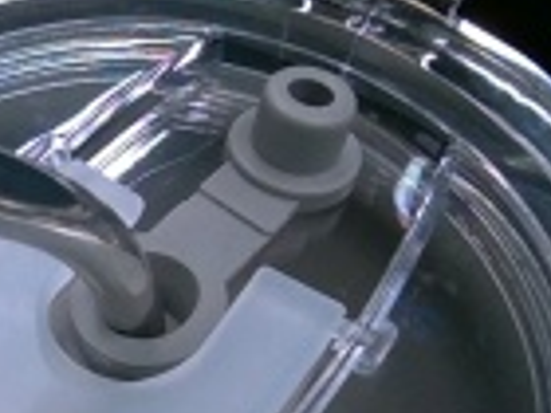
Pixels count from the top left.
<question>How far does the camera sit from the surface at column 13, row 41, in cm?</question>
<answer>10.8cm</answer>
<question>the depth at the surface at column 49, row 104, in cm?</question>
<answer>11.0cm</answer>
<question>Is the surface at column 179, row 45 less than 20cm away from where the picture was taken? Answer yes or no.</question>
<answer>Yes</answer>
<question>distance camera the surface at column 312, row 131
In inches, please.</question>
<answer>3.8in</answer>
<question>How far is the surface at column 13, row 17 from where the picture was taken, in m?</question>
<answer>0.108m</answer>
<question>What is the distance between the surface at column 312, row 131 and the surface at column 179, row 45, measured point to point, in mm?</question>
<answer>30mm</answer>
